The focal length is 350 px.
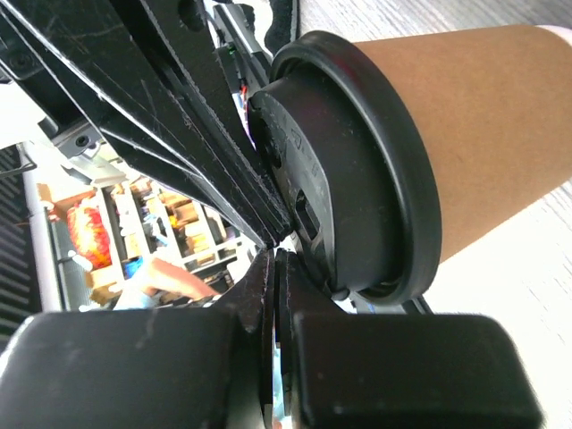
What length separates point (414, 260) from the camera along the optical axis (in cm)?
8.4

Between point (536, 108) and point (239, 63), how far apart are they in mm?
427

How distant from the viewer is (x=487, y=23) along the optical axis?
14.2 cm

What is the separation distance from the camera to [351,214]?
0.270 feet

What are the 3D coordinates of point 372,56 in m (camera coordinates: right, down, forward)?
(0.021, -0.039, 0.087)

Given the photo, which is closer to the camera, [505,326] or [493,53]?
[493,53]

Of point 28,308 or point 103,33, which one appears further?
point 28,308

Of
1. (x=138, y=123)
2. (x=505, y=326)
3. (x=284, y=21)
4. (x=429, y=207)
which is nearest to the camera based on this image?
(x=429, y=207)

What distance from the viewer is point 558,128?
0.319 ft

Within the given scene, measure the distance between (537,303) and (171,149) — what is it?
18.0 centimetres

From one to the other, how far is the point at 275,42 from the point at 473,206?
0.904ft

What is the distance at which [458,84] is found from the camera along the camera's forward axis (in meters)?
0.09

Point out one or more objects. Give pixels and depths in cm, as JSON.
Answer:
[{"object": "round black plastic lid", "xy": [349, 170], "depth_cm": 8.1}]

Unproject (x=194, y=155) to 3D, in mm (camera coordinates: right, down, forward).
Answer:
(-30, -19, 111)

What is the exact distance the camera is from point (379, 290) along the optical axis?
10.5 centimetres

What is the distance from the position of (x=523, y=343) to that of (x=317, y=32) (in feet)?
0.63

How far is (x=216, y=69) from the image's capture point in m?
0.11

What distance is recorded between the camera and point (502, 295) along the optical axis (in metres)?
0.19
